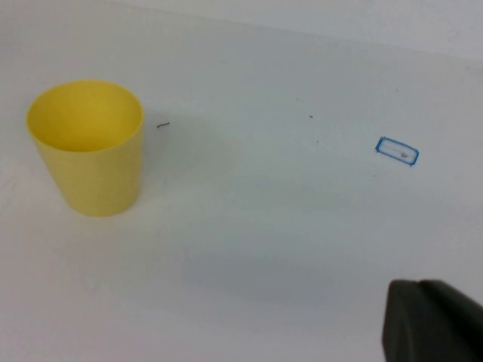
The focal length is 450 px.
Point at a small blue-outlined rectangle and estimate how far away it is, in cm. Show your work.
Position in the image: (397, 150)
Endpoints: (378, 142), (417, 159)
Apparent size = √((417 − 378)² + (159 − 142)²) = 43 px
True size ≈ 4.1 cm
Depth = focal length × true size / apparent size = 450 × 4.1 / 43 = 42.9 cm
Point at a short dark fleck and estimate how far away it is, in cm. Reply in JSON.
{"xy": [164, 124], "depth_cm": 44.4}
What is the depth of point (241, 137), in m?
0.45
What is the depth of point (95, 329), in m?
0.31
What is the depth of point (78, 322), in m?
0.31
